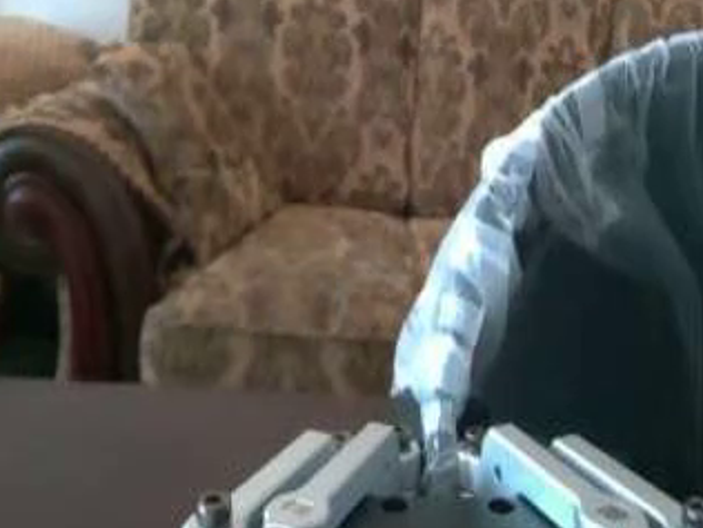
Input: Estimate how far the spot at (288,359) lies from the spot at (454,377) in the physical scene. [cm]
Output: About 116.5 cm.
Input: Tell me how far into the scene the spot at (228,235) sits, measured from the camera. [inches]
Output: About 60.2 in.
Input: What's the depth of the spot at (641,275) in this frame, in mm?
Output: About 258 mm.
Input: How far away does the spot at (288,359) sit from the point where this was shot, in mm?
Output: About 1358 mm.
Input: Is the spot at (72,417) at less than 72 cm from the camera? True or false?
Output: False.
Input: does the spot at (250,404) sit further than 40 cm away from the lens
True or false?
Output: True.
